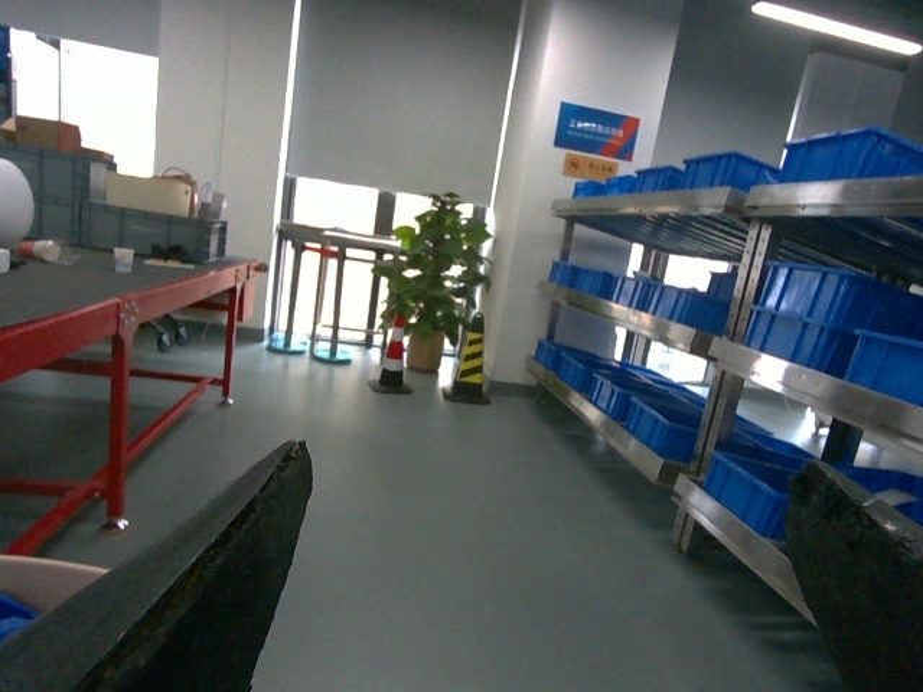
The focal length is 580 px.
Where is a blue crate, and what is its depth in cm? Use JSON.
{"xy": [870, 152], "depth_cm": 165.2}
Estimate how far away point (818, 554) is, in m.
0.088
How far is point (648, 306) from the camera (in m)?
2.729
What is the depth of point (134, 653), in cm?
6.2
